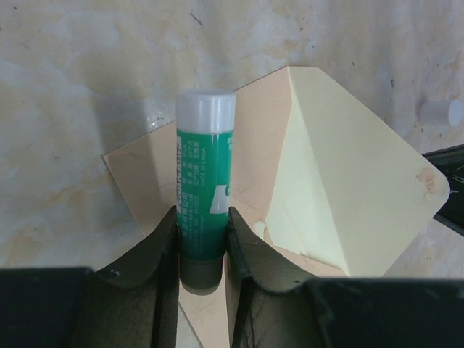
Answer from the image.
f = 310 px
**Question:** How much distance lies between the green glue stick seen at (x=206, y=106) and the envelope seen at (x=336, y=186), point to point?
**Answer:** Straight line: 13.5 cm.

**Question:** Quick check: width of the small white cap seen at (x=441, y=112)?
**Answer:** roughly 1.8 cm

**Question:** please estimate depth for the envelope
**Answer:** 19.8 cm or so.

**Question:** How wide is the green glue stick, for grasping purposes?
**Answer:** It measures about 1.8 cm.

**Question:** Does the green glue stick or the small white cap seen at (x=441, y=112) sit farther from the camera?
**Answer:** The small white cap is further away.

